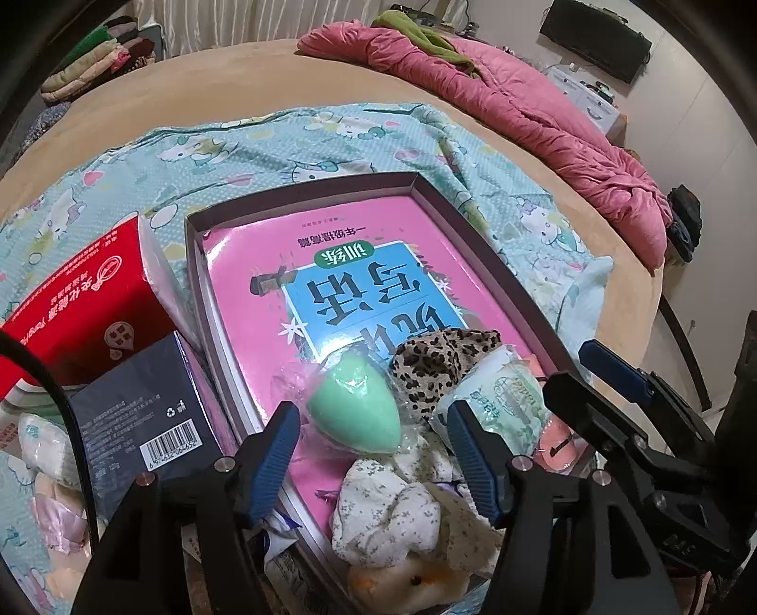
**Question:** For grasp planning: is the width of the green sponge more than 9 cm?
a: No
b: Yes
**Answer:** a: No

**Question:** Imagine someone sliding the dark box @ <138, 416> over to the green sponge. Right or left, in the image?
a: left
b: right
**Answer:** b: right

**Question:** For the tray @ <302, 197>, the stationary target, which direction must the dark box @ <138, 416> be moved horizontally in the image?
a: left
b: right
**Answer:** b: right

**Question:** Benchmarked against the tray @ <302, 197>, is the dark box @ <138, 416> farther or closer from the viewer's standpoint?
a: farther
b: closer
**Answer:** b: closer

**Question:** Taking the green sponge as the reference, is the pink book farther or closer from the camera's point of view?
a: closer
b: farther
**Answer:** b: farther

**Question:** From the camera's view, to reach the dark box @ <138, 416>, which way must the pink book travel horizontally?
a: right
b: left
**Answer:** b: left

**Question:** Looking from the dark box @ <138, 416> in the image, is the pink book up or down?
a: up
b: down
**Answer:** a: up

